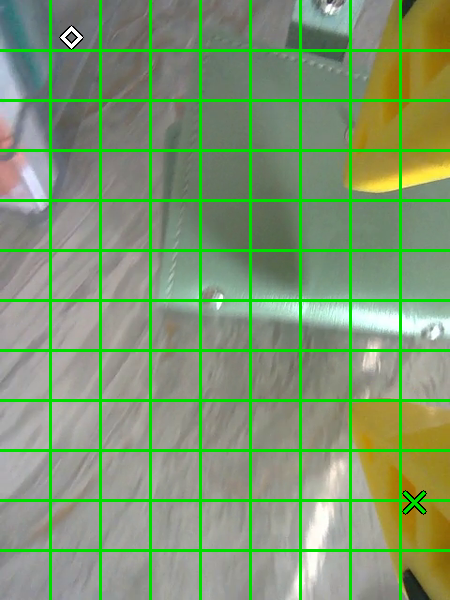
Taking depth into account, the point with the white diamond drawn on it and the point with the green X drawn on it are 0.184 meters apart.
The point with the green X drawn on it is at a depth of 0.073 meters.
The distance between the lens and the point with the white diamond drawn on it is 0.139 meters.
